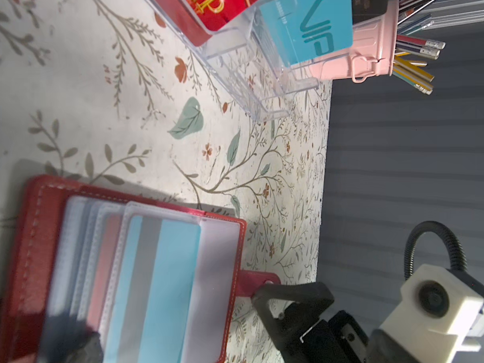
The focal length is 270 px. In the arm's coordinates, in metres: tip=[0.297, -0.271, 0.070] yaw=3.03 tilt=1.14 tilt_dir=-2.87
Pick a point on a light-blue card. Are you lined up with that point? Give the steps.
Light-blue card: at (164, 305)
Where the gripper would land if lowered straight down: (134, 316)
Error right in the image ≈ 0.019 m
Error up in the image ≈ -0.004 m
Image right, in the arm's axes = (cos(yaw), sin(yaw)) = (cos(3.03), sin(3.03)) = (-0.994, 0.111)
Image up, in the arm's axes = (-sin(yaw), cos(yaw)) = (-0.111, -0.994)
Move = error right × image right + error up × image up = 0.019 × (-0.994, 0.111) + (-0.004) × (-0.111, -0.994) = (-0.018, 0.006) m
Target = tip + move = (0.297, -0.271) + (-0.018, 0.006) = (0.279, -0.265) m
Length of the move = √((-0.018)² + 0.006²) = 0.019 m
Lined up (within 0.02 m)? 0.019 < 0.02, so yes
